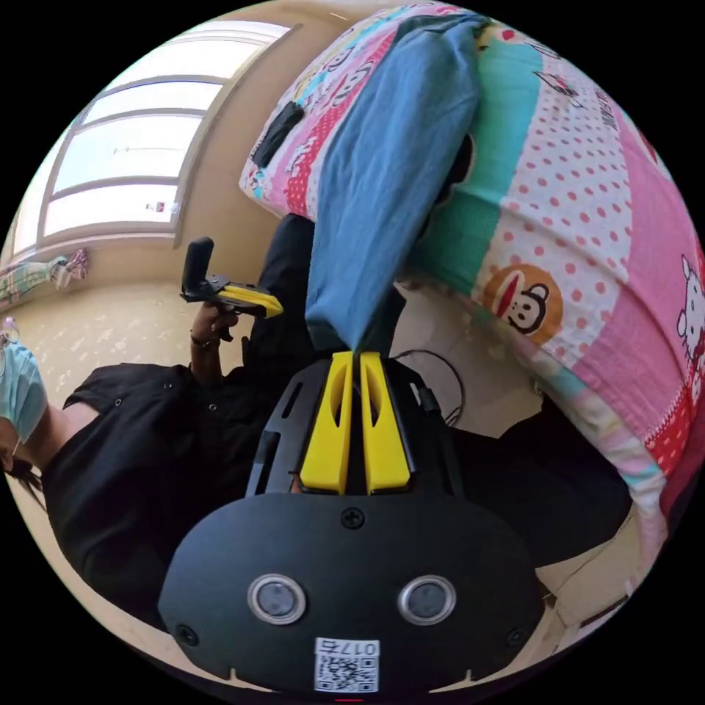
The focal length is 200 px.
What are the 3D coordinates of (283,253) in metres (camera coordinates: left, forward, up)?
(0.140, 0.368, 0.212)

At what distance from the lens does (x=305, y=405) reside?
0.08 meters

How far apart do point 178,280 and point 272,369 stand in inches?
54.52

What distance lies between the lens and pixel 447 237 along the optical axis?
0.505 ft

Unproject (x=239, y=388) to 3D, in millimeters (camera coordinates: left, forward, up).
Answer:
(225, 365, -55)

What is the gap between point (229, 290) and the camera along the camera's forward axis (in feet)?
0.91

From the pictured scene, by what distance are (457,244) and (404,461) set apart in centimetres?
17.7

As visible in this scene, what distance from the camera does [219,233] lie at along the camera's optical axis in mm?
1037

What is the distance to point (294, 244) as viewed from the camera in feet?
1.20

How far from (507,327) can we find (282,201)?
1.621ft

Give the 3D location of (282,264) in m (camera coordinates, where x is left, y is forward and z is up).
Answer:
(0.141, 0.367, 0.189)

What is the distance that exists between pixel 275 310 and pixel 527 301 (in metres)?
0.32

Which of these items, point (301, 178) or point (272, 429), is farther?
point (301, 178)

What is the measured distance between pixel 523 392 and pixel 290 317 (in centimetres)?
82.0

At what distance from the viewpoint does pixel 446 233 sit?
0.501ft

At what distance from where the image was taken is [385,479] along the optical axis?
5.8 centimetres

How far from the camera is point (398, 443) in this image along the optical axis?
0.225 ft

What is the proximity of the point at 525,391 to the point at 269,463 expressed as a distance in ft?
2.85

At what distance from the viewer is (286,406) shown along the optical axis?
8.3 cm

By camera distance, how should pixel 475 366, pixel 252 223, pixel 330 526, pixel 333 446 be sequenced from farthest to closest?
pixel 252 223, pixel 475 366, pixel 333 446, pixel 330 526

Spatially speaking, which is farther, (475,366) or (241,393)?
(475,366)

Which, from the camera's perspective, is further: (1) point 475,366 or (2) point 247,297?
(1) point 475,366

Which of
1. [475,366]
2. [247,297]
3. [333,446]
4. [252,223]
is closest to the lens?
[333,446]
